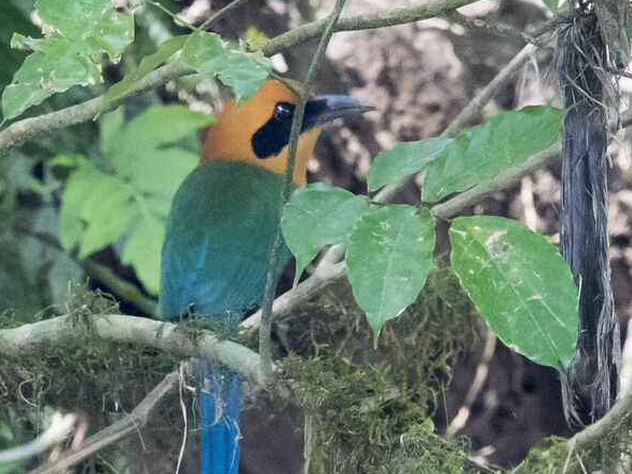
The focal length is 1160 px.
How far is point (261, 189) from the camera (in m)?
1.04
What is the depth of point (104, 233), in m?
1.12
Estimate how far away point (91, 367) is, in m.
0.99
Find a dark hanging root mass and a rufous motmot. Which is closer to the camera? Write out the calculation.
Dark hanging root mass: at (589, 214), depth ≈ 81.2 cm
Rufous motmot: at (231, 270), depth ≈ 101.1 cm
Comparison: 81.2 < 101.1
Answer: dark hanging root mass
